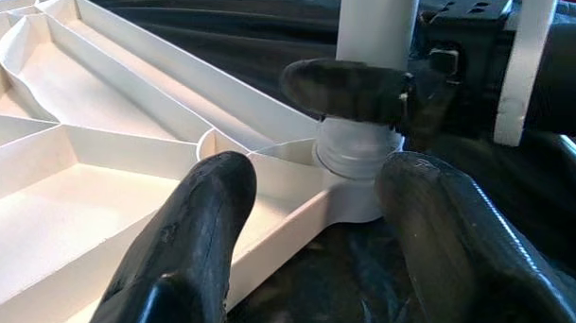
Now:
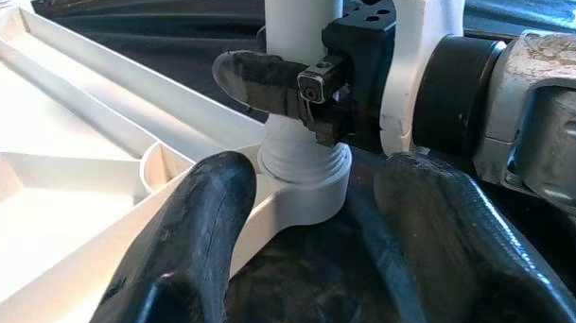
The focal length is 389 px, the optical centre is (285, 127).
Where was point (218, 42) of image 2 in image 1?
[264, 42]
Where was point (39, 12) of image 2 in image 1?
[92, 1]
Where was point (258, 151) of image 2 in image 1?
[312, 146]
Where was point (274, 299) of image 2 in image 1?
[319, 292]
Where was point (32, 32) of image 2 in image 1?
[83, 19]
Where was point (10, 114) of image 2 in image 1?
[63, 93]
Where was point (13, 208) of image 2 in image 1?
[67, 180]
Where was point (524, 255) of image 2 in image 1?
on the gripper
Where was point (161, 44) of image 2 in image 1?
[206, 40]
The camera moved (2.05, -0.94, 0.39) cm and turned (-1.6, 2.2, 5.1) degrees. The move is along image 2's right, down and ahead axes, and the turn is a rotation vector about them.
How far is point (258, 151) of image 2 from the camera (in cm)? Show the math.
In image 1: (312, 146)
Lens distortion: small
Without the rotation = (312, 146) rotated by (1.6, -2.2, -5.1) degrees = (298, 133)
Parallax in x = 298 - 258 = 40 px
Pixels from centre = 298 - 285 = 13 px
Depth = (focal length × move right - pixels from centre × move ahead) / parallax = (389 × 2.05 - 13 × 0.39) / 40 = (797.45 - 5.07) / 40 = 792.38 / 40 = 19.8 cm
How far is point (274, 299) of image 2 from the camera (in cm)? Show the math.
In image 1: (319, 292)
Lens distortion: small
Without the rotation = (319, 292) rotated by (1.6, -2.2, -5.1) degrees = (318, 276)
Parallax in x = 318 - 274 = 44 px
Pixels from centre = 318 - 285 = 33 px
Depth = (focal length × move right - pixels from centre × move ahead) / parallax = (389 × 2.05 - 33 × 0.39) / 44 = (797.45 - 12.87) / 44 = 784.58 / 44 = 17.8 cm
